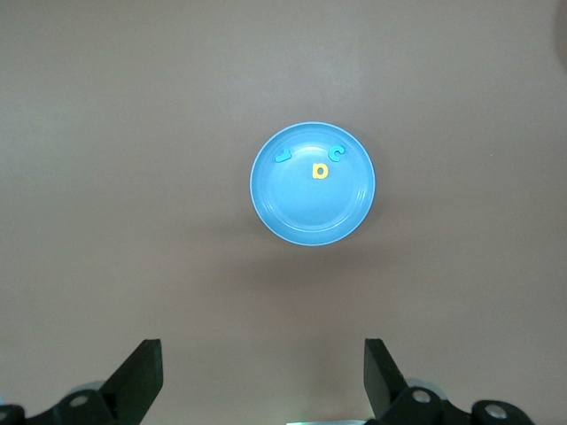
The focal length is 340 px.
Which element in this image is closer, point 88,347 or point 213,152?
point 213,152

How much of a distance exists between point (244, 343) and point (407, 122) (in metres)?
0.48

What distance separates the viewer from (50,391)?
2.282ft

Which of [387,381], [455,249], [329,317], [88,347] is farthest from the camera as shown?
[88,347]

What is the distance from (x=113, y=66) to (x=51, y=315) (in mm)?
478

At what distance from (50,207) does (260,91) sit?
0.42 meters

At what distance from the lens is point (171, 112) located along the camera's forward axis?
55.5 cm

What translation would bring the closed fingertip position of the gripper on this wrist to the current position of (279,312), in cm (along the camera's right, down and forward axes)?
(-0.2, 11.3, 46.0)

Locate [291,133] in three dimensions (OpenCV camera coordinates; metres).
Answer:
(0.007, -0.130, 0.537)

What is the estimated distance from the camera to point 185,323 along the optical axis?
0.64 meters

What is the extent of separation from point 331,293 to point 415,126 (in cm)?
31.3

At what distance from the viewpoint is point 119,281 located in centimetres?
63.0

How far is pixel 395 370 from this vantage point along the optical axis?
0.12 m

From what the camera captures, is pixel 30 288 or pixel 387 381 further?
pixel 30 288

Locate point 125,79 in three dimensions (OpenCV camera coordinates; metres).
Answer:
(-0.259, -0.221, 0.547)

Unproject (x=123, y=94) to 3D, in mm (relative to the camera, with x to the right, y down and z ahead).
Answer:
(-264, -198, 553)

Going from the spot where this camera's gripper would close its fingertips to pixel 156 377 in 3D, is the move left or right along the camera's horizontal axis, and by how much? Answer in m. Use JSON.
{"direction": "left", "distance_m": 0.044}

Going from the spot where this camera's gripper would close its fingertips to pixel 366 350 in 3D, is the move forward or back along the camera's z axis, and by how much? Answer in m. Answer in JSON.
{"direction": "back", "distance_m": 0.020}

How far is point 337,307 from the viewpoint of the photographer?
2.018ft

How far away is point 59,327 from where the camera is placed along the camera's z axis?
2.164ft

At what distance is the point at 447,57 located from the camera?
1.682ft

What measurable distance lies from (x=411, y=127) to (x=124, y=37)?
472 mm

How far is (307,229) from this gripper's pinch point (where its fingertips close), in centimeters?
41.4

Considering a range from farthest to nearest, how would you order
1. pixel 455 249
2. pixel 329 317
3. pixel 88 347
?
pixel 88 347, pixel 329 317, pixel 455 249

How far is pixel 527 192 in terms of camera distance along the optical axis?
0.55 m

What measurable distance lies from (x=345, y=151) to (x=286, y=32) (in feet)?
0.66

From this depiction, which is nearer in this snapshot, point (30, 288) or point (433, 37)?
point (433, 37)
